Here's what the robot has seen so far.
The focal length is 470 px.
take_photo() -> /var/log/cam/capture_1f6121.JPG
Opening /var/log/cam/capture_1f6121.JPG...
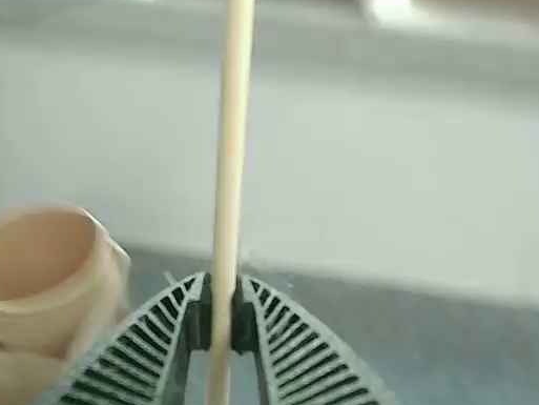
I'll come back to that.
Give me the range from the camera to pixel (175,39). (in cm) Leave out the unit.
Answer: 40.1
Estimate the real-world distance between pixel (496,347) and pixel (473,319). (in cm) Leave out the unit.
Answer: 3.1
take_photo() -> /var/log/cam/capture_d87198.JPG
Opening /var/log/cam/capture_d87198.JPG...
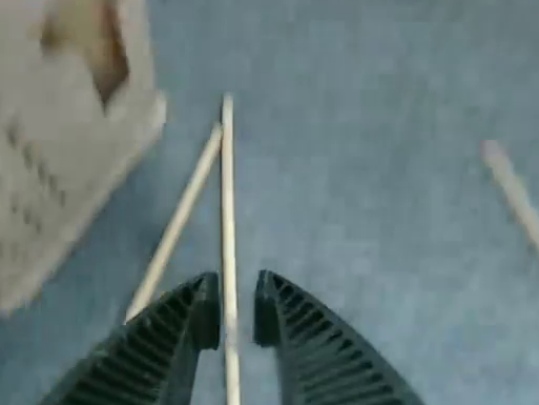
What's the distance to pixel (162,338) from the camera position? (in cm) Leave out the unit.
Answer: 9.8
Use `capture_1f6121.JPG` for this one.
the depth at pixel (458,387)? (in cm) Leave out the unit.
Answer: 40.1
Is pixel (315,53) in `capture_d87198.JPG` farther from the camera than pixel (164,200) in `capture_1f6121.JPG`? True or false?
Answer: false
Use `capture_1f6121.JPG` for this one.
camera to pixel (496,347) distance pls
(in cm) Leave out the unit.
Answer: 43.0
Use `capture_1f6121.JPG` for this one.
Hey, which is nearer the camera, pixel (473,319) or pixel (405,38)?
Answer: pixel (405,38)
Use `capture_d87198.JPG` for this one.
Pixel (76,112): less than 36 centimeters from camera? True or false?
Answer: true
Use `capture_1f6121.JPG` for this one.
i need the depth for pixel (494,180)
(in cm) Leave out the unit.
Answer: 47.1
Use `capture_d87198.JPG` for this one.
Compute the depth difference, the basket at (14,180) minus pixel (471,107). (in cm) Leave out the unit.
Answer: -14.3
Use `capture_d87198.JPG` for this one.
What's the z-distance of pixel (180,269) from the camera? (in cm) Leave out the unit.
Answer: 23.8
